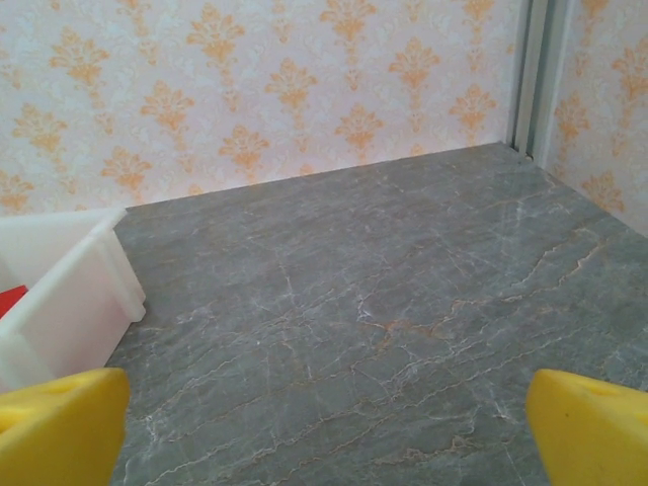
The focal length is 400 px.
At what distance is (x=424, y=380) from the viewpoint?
0.22 metres

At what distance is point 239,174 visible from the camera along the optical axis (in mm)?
491

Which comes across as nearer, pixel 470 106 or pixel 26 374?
pixel 26 374

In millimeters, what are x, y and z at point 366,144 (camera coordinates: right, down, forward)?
(47, -119, 493)

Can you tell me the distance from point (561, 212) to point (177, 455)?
0.34m

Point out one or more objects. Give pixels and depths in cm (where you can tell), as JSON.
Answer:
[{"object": "red lego", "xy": [8, 300]}, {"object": "tray wall", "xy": [71, 304], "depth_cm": 22.2}]

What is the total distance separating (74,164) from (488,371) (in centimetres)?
48.3

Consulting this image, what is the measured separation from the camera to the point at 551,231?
0.32 m

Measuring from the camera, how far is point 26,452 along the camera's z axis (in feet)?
0.21

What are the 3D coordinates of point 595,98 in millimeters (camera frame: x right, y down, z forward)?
(265, -140, 388)

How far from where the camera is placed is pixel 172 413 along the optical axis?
0.22 meters

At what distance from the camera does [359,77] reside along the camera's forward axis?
452 mm

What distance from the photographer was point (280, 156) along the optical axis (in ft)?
1.60

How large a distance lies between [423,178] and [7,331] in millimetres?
367

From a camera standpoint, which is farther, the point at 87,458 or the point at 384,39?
the point at 384,39

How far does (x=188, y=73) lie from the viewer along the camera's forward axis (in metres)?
0.43

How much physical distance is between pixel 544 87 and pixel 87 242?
0.48 meters

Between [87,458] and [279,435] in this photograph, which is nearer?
[87,458]
